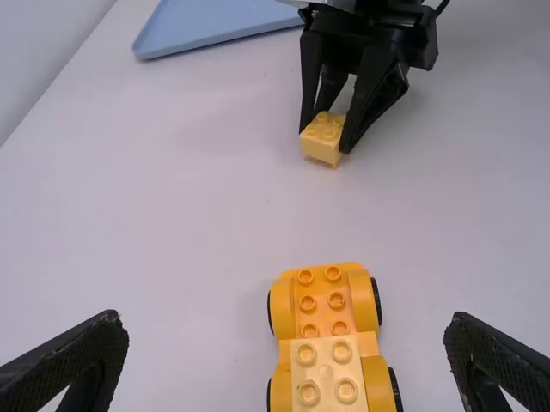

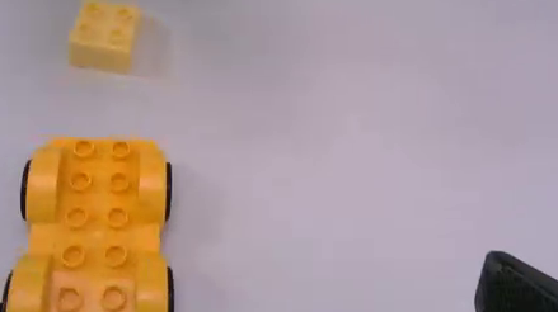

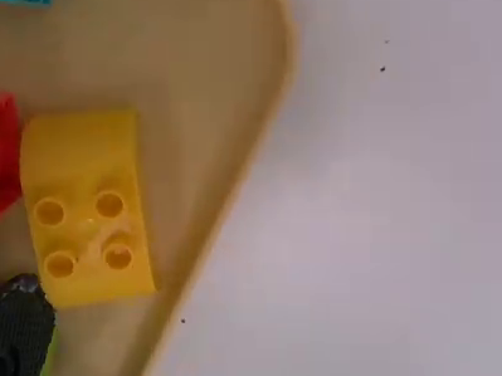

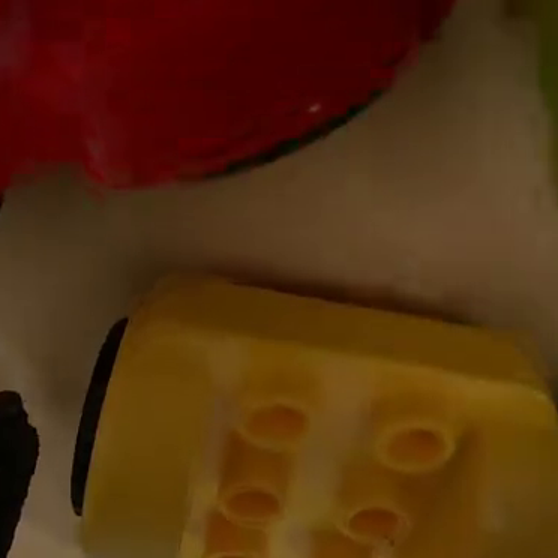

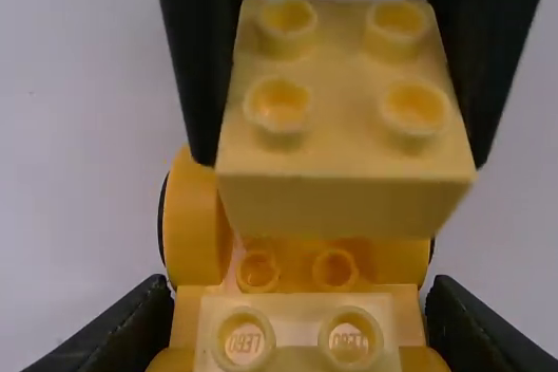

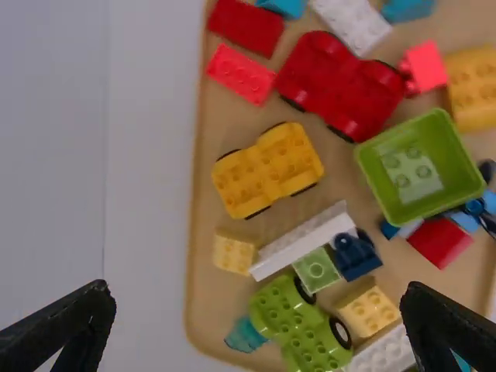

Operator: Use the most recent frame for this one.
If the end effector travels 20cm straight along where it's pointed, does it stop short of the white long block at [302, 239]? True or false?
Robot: False
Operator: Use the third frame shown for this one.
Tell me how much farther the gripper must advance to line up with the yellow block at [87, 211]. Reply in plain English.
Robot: About 4.5cm along the axis.
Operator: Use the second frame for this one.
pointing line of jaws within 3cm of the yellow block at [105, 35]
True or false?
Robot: False
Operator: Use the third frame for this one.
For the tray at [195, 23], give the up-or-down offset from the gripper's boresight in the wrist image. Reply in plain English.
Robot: 3.4cm up relative to the gripper axis.
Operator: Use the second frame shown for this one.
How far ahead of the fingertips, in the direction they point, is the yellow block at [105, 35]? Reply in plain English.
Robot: 18.4cm or so.
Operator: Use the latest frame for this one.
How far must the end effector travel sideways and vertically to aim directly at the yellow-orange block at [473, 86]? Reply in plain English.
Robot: That's 15.7cm to the right and 4.4cm up.
